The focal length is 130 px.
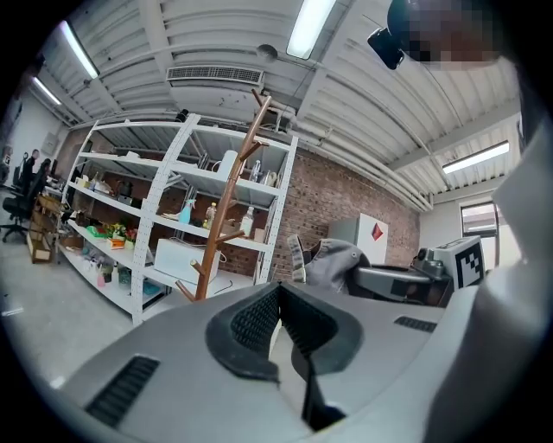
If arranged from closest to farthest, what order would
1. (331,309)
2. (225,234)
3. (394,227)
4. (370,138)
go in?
(331,309)
(225,234)
(370,138)
(394,227)

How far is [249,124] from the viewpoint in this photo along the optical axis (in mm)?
1534

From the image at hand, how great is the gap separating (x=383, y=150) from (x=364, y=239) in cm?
176.7

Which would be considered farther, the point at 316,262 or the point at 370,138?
the point at 370,138

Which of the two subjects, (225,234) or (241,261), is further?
(241,261)

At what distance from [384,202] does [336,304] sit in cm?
288.9

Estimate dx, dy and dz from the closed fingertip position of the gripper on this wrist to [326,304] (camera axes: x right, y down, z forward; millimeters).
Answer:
(20, -5, -46)

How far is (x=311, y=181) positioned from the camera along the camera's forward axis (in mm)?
1771

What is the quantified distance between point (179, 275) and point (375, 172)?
110.13 inches

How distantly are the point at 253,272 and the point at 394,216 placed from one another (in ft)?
9.28

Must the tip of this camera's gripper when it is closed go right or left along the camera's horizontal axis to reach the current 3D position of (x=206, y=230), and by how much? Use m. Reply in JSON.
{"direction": "left", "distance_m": 0.488}

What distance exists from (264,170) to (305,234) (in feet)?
3.11

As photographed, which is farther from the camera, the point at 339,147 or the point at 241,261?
the point at 339,147

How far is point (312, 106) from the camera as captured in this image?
1.42m

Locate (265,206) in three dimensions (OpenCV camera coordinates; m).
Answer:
(-0.134, -0.160, 1.518)

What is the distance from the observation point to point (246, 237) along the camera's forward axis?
94.9 centimetres

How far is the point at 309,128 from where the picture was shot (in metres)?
1.39

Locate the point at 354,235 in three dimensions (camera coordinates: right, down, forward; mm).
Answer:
(765, 156, 1170)

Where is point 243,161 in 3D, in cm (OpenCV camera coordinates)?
(-11.6, -20.1, 41.7)

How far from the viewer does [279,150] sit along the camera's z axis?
1070 millimetres

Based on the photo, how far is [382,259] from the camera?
1.18m

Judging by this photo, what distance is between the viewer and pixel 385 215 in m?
2.05

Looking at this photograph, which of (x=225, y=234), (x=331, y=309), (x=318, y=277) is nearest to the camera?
(x=331, y=309)

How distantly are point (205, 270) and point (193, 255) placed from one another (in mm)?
630

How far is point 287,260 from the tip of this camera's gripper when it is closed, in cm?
152.7

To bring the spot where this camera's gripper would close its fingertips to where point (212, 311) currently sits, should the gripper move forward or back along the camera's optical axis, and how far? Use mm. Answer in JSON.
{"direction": "back", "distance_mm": 50}

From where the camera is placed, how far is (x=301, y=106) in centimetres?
129.4
